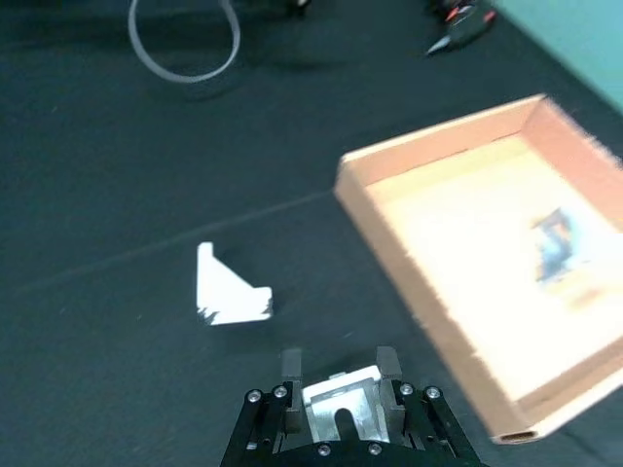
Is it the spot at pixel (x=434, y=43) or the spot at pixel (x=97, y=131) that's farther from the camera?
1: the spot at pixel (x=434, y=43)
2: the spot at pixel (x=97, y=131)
1
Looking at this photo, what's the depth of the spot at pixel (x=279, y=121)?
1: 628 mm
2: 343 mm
2
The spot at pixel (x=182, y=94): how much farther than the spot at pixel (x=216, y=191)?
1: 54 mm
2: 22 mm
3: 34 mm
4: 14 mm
1
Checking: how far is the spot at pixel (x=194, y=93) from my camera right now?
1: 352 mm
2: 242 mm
1
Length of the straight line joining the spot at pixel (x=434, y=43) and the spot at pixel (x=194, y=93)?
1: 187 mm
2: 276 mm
2
